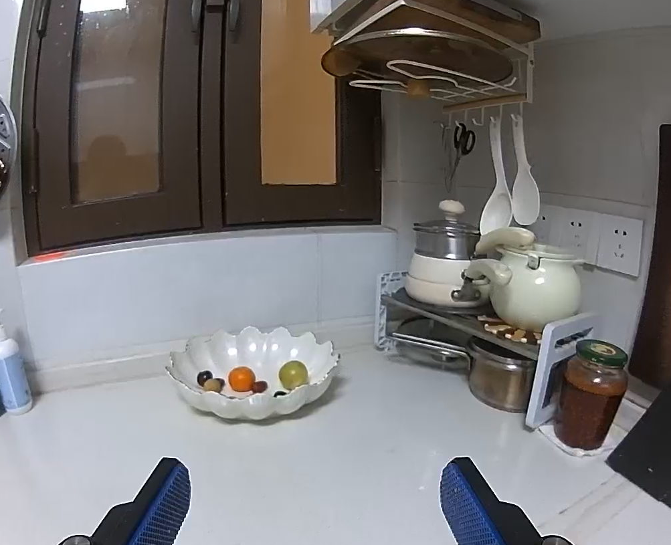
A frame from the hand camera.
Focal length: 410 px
What's the spatial distance between the point at (474, 141) and the point at (37, 253)?
Options: 86.2 cm | 145.3 cm
=> 86.2 cm
the point at (405, 188) further from lens than the point at (81, 380)
Options: No | Yes
=> Yes
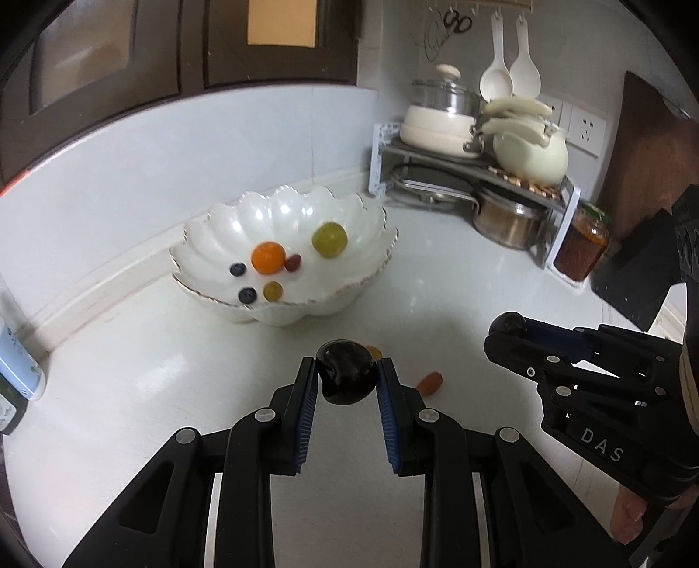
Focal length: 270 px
What's the spatial distance between the point at (327, 507) and the point at (361, 497)?
Options: 2.7 cm | 5.8 cm
=> 2.7 cm
the point at (350, 91) further from lens than the point at (327, 507)
Options: Yes | No
=> Yes
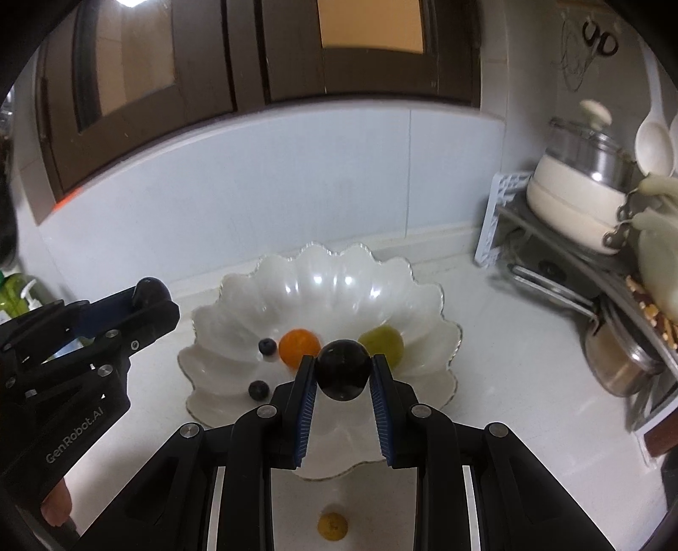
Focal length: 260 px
What's the spatial distance between the point at (504, 151) and the point at (502, 175)?
Options: 10.4 cm | 5.1 cm
=> 10.4 cm
the point at (383, 480) further from lens than the point at (502, 175)
Options: Yes | No
=> No
